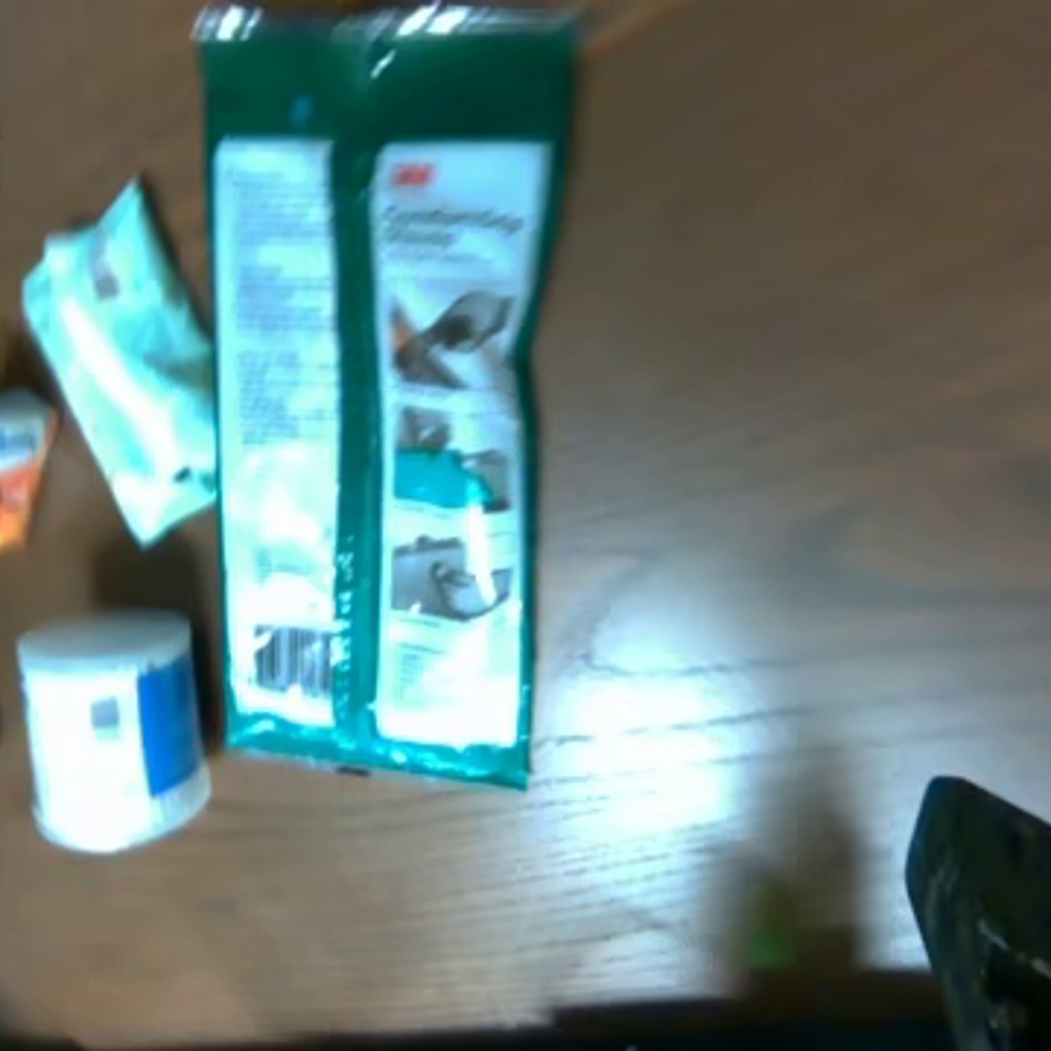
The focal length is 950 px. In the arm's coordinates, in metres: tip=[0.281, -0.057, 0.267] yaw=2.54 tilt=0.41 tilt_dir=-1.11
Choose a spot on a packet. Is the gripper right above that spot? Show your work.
Packet: at (386, 115)
Spot straight below the gripper: (691, 454)
Error right in the picture ≈ -0.115 m
Error up in the picture ≈ 0.121 m
Picture right, in the arm's axes = (cos(yaw), sin(yaw)) = (cos(2.54), sin(2.54)) = (-0.824, 0.566)
Picture up, in the arm's axes = (-sin(yaw), cos(yaw)) = (-0.566, -0.824)
Move = error right × picture right + error up × picture up = -0.115 × (-0.824, 0.566) + 0.121 × (-0.566, -0.824) = (0.026, -0.165) m
New position = tip + move = (0.281, -0.057) + (0.026, -0.165) = (0.307, -0.222) m
Distance to move = √(0.026² + (-0.165)²) = 0.167 m
Lined up (within 0.02 m)? 0.167 ≥ 0.02, so no
